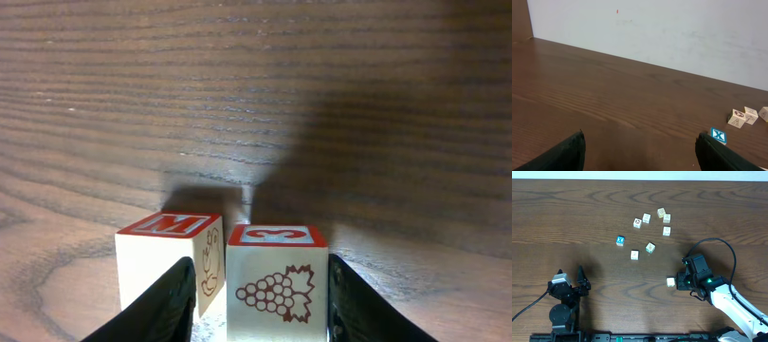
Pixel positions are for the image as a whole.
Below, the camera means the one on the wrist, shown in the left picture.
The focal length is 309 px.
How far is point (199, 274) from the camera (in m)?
0.100
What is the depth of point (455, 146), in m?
0.103
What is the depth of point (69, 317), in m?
0.157
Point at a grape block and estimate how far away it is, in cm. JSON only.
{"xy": [271, 284], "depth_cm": 8.7}
